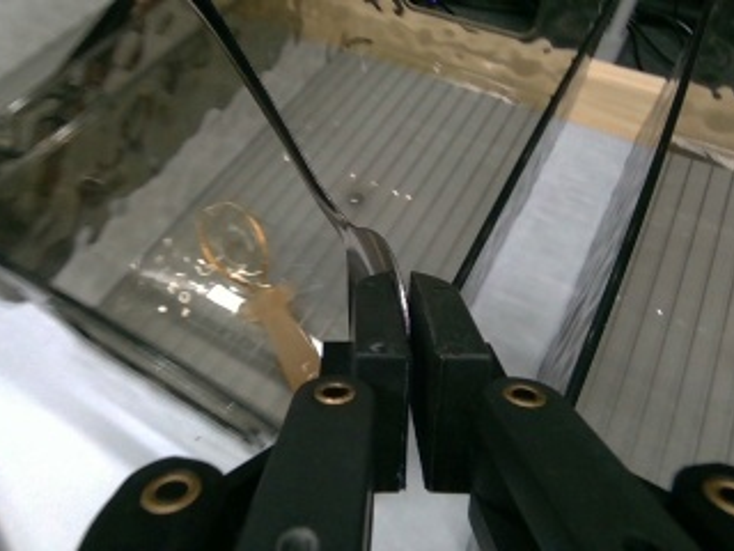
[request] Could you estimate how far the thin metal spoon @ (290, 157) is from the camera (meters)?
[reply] 0.271 meters
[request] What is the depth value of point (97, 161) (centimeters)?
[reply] 19.5 centimeters
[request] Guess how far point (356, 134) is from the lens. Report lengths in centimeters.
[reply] 28.3 centimeters
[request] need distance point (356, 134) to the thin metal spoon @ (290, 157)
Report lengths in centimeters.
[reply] 4.1 centimeters
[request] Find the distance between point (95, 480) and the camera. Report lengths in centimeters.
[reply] 18.4 centimeters
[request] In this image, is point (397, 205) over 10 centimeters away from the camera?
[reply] yep
